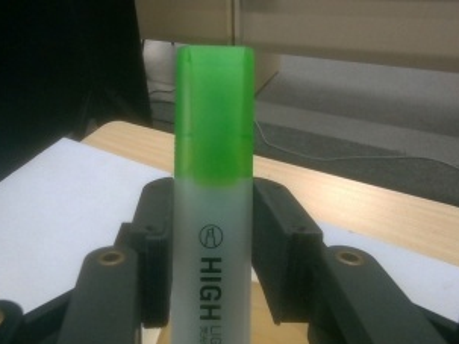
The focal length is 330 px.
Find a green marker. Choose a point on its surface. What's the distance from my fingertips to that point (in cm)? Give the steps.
Where the fingertips would meet: pixel (208, 201), depth: about 11.2 cm
Green marker: pixel (215, 90), depth: about 8.3 cm
Ahead = object depth - fingertip depth = 8.3 - 11.2 = -2.9 cm
Right of the fingertips: about -0.1 cm
Down from the fingertips: about -2.9 cm
Distance = sqrt(ahead^2 + right^2 + down^2) = sqrt((-2.9)^2 + (-0.1)^2 + (-2.9)^2) = 4.1 cm
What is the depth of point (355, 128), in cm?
160.8
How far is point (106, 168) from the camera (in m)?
0.422
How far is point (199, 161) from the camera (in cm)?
8.1
